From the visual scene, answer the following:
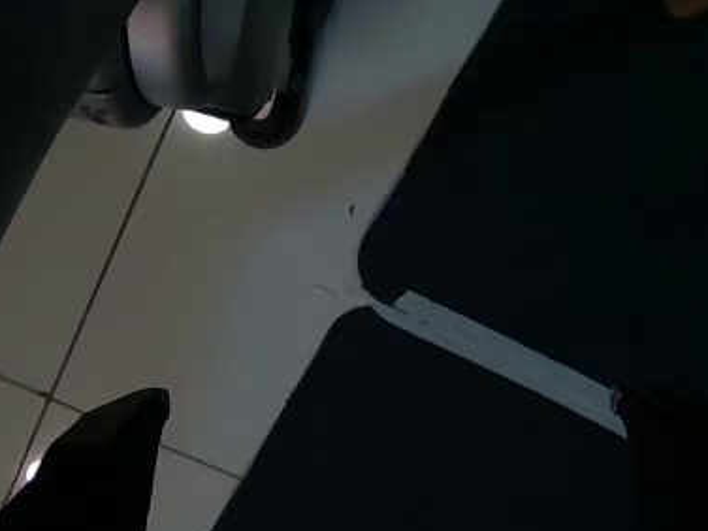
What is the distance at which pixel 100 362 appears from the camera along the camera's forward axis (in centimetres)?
65.9

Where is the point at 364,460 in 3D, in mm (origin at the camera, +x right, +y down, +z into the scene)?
(9, 179, 701)

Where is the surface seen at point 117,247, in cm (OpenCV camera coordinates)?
(-19.5, -1.5, 62.2)

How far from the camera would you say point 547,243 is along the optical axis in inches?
24.54

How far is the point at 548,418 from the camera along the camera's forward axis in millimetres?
686

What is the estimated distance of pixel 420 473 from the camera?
70.6 cm

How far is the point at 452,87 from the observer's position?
579mm

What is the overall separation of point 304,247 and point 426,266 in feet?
0.33

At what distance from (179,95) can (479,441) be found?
531 millimetres

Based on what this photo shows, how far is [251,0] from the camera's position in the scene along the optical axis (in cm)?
26.9

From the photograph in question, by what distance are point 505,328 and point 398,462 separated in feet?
0.54

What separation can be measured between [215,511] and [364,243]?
30.8 centimetres

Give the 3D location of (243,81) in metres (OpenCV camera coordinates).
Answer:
(-0.042, -0.070, 0.288)

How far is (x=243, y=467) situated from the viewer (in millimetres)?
705

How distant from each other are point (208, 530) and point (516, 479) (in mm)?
299

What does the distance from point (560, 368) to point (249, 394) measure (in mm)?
272

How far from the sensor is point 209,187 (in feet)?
1.98

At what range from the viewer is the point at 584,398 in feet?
2.22
